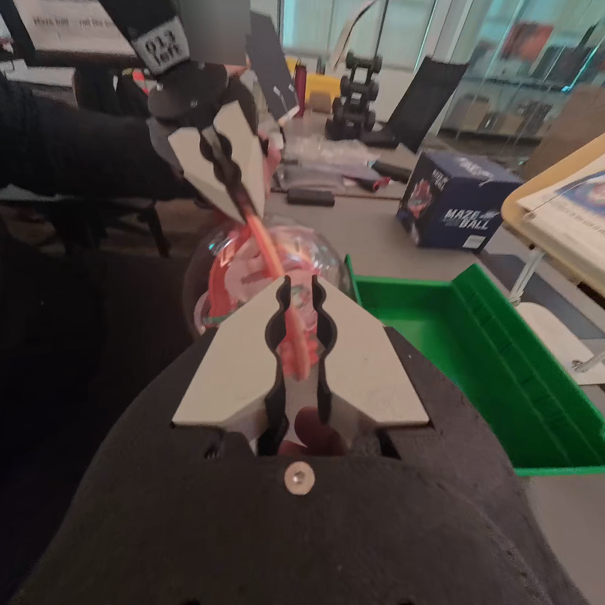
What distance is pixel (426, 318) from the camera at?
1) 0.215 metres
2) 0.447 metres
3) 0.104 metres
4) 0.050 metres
2
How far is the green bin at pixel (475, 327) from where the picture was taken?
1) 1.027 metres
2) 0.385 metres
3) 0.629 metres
2
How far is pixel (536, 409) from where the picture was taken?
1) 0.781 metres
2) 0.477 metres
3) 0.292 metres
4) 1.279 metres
3
